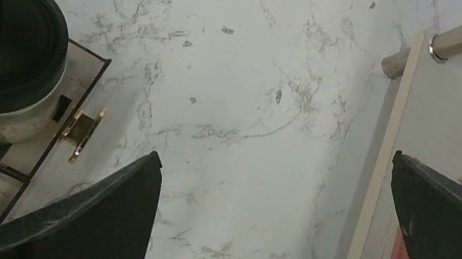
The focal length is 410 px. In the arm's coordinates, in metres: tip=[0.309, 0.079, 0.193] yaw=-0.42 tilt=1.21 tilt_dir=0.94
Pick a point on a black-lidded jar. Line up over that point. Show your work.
Black-lidded jar: pixel (6, 26)
Spot straight below the gripper: (155, 199)
Offset right in the image ~ -0.096 m
Offset up in the image ~ 0.061 m
Image right, in the arm's axes = (cos(yaw), sin(yaw)) = (cos(-0.42), sin(-0.42)) = (0.913, -0.408)
Image up, in the arm's axes = (-sin(yaw), cos(yaw)) = (0.408, 0.913)
Move = offset right * image right + offset up * image up = -0.096 * (0.913, -0.408) + 0.061 * (0.408, 0.913) = (-0.063, 0.095) m
Target = tip + move = (0.309, 0.079) + (-0.063, 0.095) = (0.246, 0.174) m
Distance to move = sqrt((-0.063)**2 + 0.095**2) = 0.114 m
Lined up to begin with (within 0.02 m)? 0.114 >= 0.02, so no
